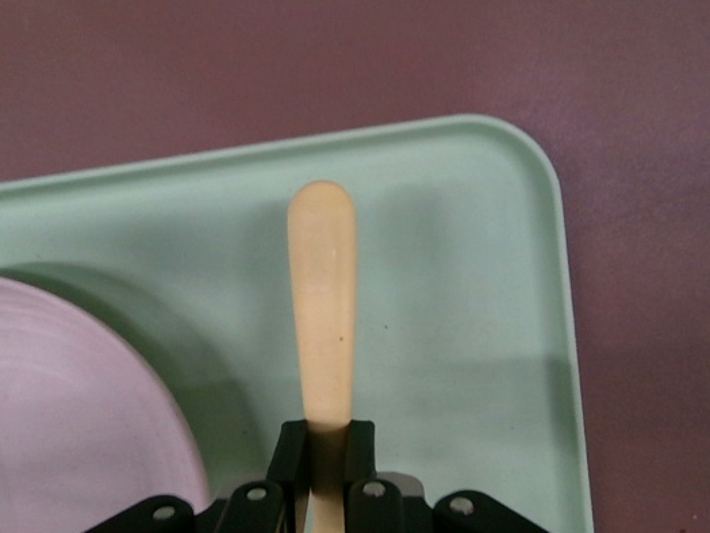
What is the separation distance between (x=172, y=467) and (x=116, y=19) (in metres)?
0.185

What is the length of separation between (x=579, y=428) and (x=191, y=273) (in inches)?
6.45

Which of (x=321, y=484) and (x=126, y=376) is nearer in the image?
(x=321, y=484)

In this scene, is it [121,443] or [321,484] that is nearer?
[321,484]

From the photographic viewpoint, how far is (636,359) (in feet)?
0.663

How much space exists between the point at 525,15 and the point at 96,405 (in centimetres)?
23.3

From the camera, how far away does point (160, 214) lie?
21.3cm

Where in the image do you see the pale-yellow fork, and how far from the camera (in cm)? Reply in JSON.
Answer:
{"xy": [321, 298], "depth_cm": 14.1}

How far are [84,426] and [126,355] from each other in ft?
0.145

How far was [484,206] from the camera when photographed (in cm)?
19.9

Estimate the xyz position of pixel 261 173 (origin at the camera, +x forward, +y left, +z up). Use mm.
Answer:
(207, 37, 37)

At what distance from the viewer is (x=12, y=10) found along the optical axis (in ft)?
0.702

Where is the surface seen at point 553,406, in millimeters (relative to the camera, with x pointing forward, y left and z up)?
(204, -78, -55)

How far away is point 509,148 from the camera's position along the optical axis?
19.4cm

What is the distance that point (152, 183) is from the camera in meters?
0.212

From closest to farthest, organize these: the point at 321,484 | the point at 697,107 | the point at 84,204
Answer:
1. the point at 321,484
2. the point at 697,107
3. the point at 84,204

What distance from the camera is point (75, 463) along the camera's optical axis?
0.226 meters

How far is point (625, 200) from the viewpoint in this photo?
0.197 metres
